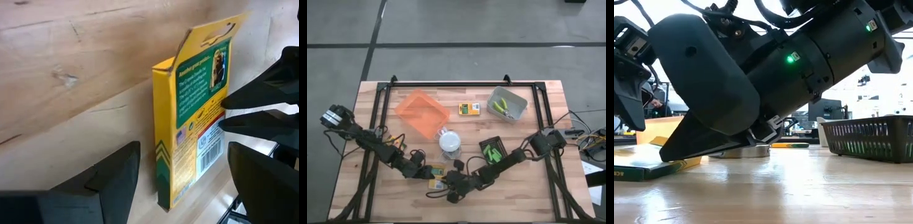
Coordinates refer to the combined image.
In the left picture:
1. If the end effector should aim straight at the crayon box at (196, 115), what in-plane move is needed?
0.8 centimetres to the right, then 1.4 centimetres up
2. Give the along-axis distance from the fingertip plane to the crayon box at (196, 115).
1.4 centimetres
